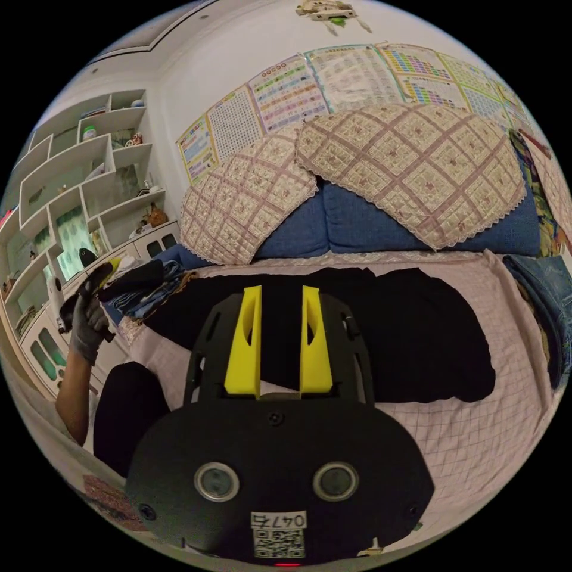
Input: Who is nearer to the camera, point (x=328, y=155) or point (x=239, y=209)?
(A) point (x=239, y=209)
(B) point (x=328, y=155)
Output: B
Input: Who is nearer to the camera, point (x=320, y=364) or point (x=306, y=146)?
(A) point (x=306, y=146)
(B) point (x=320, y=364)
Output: B
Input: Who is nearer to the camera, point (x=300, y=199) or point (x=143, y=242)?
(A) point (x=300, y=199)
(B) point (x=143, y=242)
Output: A
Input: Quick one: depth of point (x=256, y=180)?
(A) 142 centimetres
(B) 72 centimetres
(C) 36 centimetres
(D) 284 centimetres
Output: B
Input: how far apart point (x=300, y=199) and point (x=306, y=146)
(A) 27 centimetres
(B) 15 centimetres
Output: A
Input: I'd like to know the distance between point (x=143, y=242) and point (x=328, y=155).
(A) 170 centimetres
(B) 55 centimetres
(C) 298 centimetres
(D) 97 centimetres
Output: A
